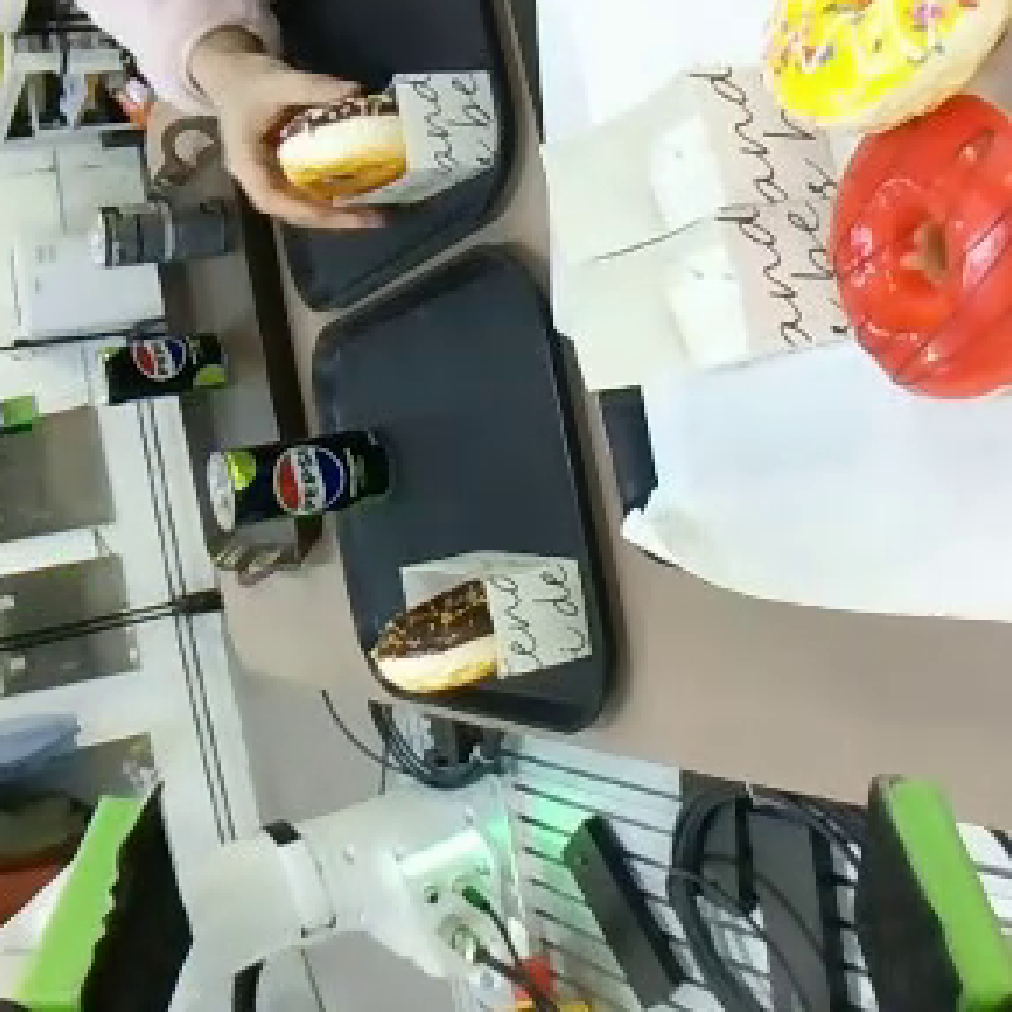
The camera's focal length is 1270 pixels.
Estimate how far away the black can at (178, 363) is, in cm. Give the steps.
Real size ≈ 10.9 cm
Endpoints: (106, 376), (223, 355)
Apparent size = √((223 - 106)² + (376 - 355)²) = 119 px
Depth = focal length × real size / apparent size = 1270 × 10.9 / 119 = 116.3 cm
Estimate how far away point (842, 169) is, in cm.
42.0
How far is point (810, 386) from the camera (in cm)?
46.4
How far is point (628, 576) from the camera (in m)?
0.621
